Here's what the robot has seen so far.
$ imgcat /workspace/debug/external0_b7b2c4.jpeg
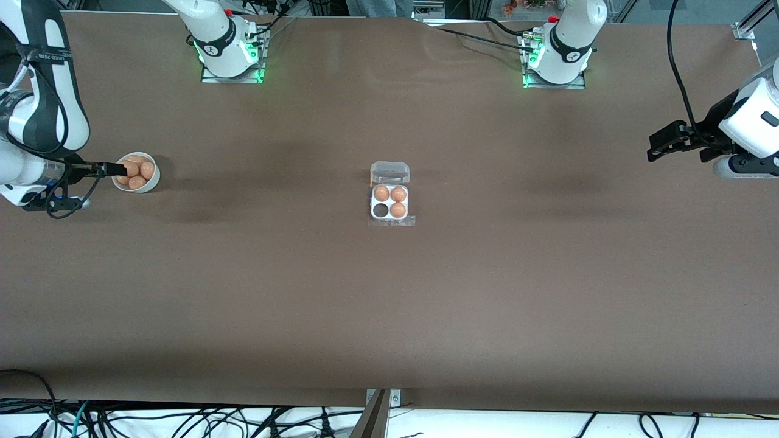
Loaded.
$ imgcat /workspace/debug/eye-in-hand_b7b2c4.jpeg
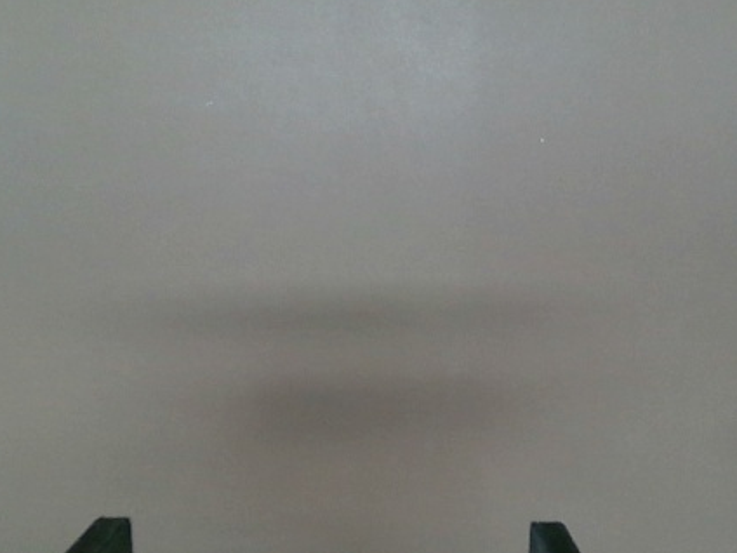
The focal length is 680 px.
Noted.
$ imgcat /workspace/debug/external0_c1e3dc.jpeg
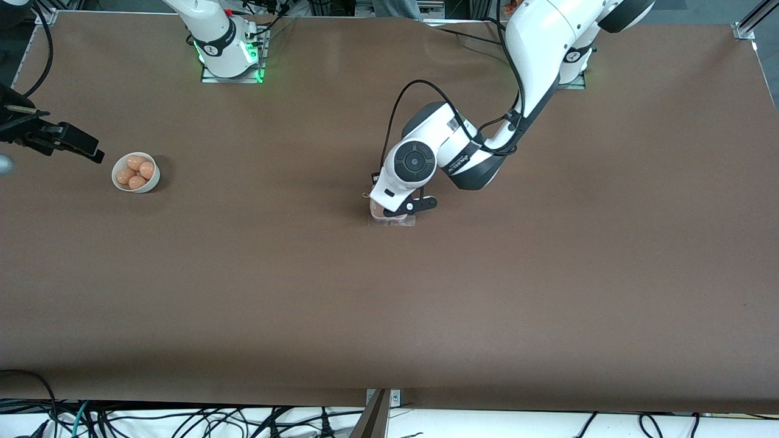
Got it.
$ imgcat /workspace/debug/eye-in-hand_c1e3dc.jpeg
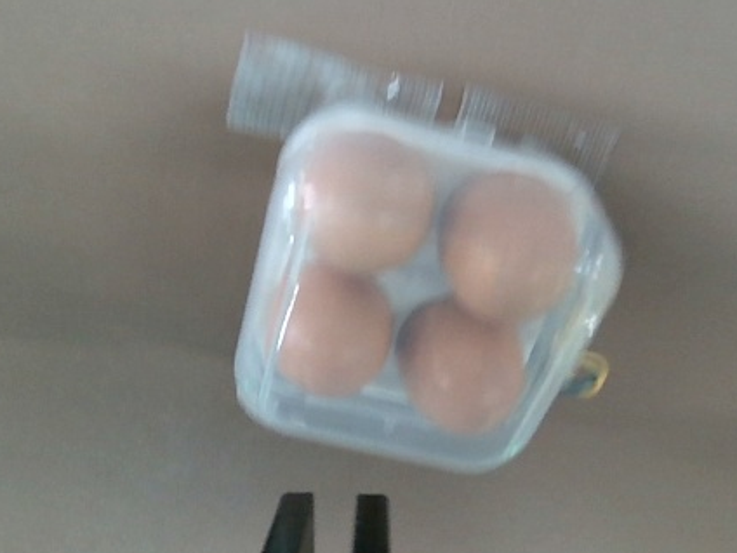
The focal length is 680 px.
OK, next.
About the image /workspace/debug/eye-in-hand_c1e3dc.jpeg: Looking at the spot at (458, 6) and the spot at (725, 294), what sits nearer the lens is the spot at (458, 6).
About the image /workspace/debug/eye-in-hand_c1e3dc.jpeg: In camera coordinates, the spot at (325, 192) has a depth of 197 millimetres.
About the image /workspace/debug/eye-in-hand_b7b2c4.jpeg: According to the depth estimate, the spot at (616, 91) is 549 millimetres from the camera.
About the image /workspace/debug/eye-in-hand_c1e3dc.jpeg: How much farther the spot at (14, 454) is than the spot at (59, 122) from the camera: 64 millimetres.
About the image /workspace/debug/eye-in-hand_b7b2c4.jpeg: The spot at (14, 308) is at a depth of 584 millimetres.
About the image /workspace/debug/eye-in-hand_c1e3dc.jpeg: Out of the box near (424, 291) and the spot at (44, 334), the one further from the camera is the spot at (44, 334).
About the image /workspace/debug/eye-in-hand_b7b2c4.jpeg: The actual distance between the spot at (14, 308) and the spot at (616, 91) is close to 541 millimetres.
